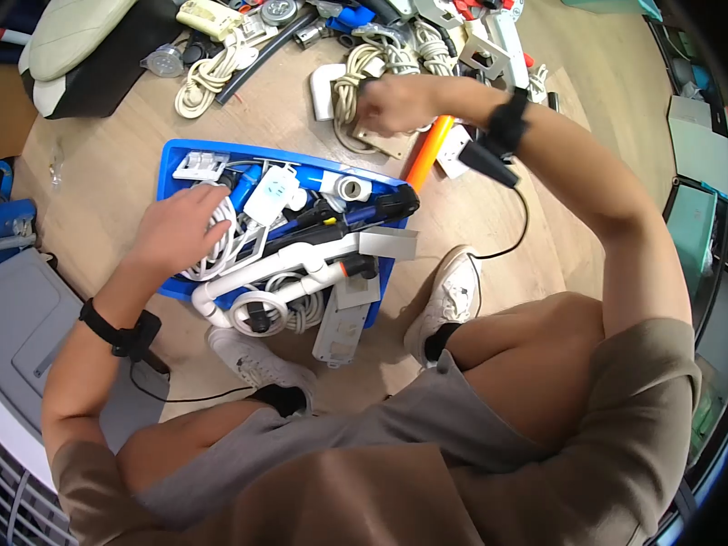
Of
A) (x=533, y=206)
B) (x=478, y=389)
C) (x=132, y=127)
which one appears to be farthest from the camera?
(x=533, y=206)

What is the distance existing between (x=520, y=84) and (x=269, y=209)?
574mm

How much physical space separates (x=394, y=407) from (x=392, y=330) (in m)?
0.264

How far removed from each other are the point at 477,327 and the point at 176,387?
0.758m

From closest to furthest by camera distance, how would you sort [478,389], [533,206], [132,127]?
[478,389] < [132,127] < [533,206]

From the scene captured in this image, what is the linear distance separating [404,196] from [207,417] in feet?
1.398

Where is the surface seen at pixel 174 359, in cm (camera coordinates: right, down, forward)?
(-46.9, 21.8, 55.9)

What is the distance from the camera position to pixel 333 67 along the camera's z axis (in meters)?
0.390

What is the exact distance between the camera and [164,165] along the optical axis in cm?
34.7

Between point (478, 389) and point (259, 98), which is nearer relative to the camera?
point (478, 389)

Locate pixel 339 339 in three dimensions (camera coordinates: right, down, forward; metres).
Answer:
(-0.043, 0.118, 0.487)

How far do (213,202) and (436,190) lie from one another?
42.5 cm

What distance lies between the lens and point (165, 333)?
0.532 metres

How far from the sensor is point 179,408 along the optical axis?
0.510 meters

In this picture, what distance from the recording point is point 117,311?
0.689 feet

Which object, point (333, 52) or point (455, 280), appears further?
point (455, 280)

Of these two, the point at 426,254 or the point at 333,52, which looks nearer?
the point at 333,52

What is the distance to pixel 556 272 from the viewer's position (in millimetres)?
718

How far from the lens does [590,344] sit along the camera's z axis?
15.7cm

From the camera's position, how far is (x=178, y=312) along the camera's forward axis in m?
0.533

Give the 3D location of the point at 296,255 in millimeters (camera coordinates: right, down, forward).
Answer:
(-95, -25, 390)

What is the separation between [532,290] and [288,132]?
0.757 m

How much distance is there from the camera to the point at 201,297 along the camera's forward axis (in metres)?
0.390
